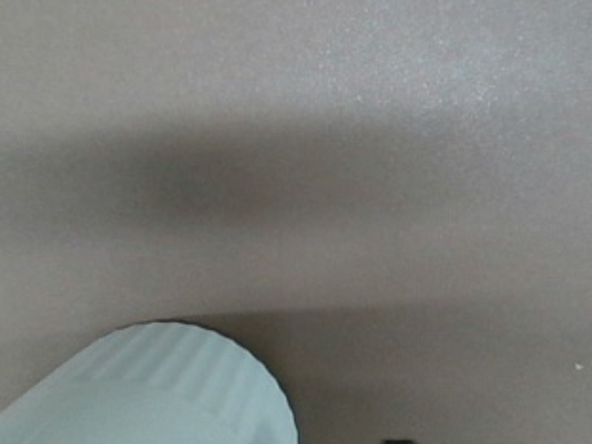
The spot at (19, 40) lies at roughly 21.1 cm from the camera.
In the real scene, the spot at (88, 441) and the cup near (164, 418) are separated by 1.9 cm, point to point.
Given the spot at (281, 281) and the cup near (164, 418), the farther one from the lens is the spot at (281, 281).
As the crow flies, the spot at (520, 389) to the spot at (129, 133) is 13.6 cm.
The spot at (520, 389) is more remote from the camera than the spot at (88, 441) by 7.4 cm.
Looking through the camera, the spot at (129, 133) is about 21.2 cm away.
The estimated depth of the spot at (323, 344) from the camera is 21.7 cm.
